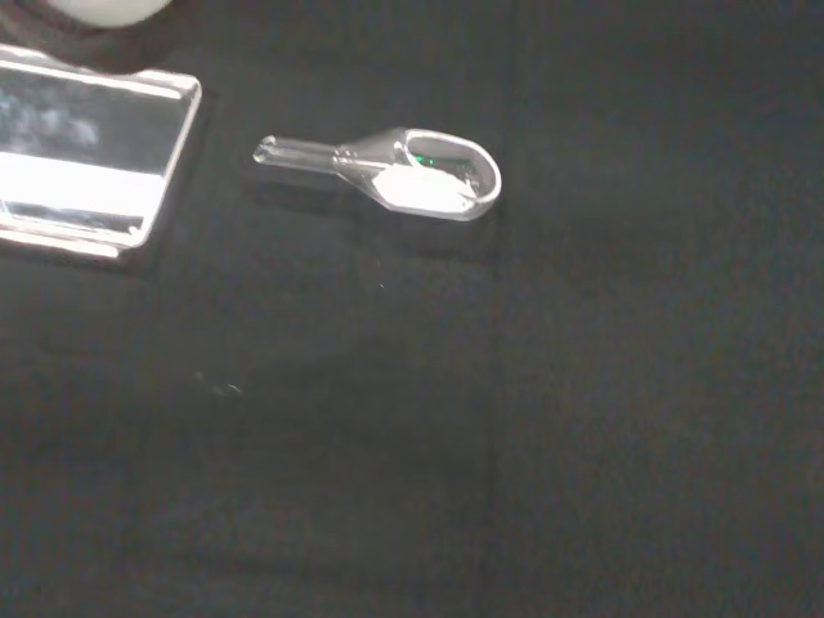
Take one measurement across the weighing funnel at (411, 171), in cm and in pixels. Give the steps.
Physical span ≈ 11.1 cm
Edges: (256, 149), (501, 184)
Apparent span = √((501 − 256)² + (184 − 149)²) = 247 px
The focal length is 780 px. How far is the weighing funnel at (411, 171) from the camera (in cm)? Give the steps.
Depth = focal length × physical span ÷ apparent span = 780 × 11.1 ÷ 247 = 35.1 cm
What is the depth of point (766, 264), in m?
0.35
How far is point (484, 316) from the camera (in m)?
0.32
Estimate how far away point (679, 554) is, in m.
0.28
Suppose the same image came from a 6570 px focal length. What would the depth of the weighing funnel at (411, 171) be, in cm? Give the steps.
Depth = focal length × physical span ÷ apparent span = 6570 × 11.1 ÷ 247 = 295.3 cm
